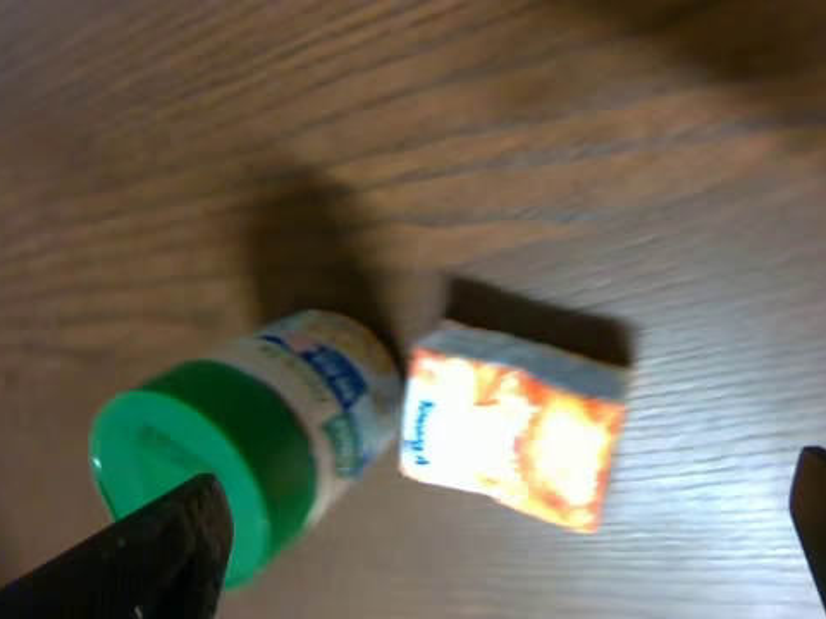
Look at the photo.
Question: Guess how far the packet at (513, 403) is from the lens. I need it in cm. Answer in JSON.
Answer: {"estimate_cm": 17.5}

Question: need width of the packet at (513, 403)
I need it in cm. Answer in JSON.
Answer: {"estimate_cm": 6.8}

